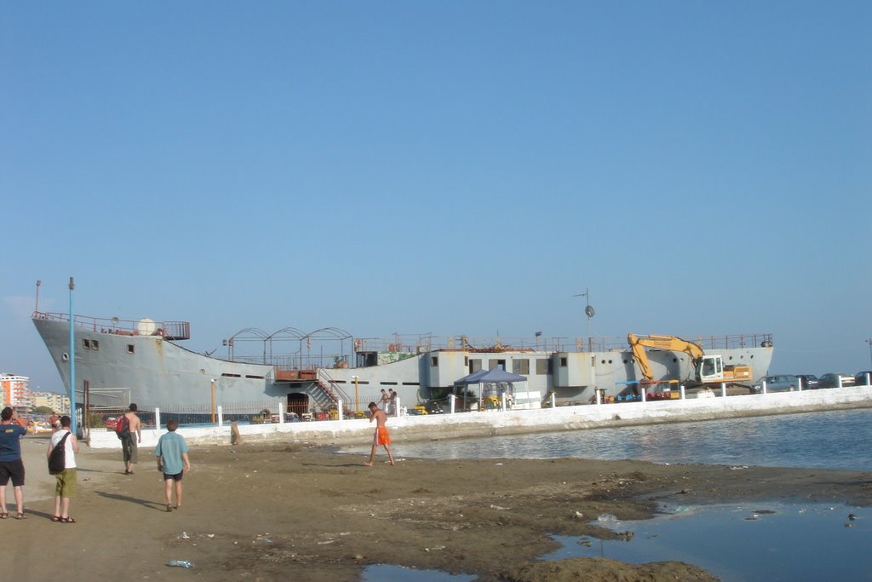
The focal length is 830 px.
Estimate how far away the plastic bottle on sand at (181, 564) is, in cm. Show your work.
Edge pixels: (167, 562), (193, 565)
Actual size ≈ 29.0 cm
Size in pixels = √((193 - 167)² + (565 - 562)²) = 26 px
Distance from the camera = focal length · actual size / size in pixels = 830 · 29.0 / 26 = 925.8 cm
